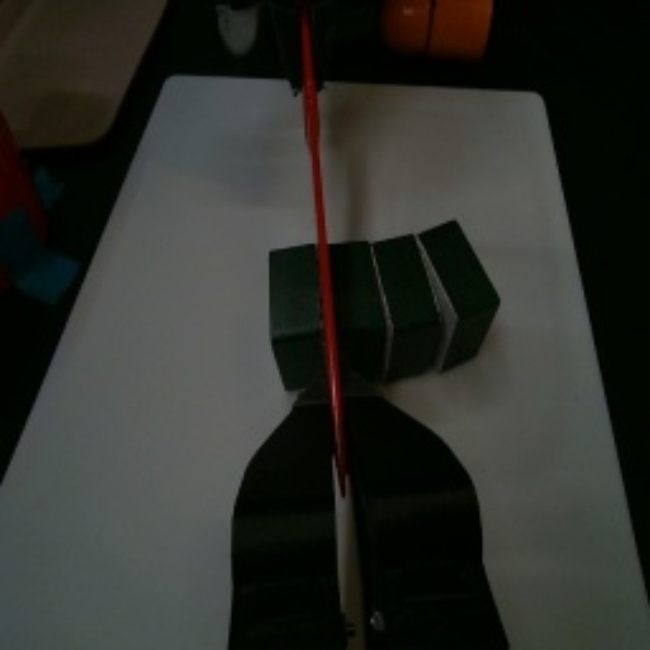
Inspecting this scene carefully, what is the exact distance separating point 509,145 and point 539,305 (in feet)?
0.276

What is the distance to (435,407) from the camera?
178mm

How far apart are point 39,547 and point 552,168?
29.1 centimetres

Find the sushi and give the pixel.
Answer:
[384, 311]

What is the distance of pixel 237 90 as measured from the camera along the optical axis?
0.266 m

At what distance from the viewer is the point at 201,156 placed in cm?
24.5

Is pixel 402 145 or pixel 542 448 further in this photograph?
pixel 402 145

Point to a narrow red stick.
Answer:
[318,206]

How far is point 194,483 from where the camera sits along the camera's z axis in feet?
0.557

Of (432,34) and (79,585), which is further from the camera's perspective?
(432,34)

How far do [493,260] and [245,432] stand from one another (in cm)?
14.1

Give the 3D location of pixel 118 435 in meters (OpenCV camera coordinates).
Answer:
(-0.095, 0.037, 0.180)

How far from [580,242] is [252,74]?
8.60 inches

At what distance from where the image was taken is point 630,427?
0.171m

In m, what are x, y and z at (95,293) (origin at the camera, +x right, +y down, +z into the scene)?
(-0.123, -0.014, 0.210)

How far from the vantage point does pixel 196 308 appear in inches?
8.01

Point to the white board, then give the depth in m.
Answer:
(153, 280), 0.211 m

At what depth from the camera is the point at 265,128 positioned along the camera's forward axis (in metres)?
0.251

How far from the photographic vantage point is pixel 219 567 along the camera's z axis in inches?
6.17
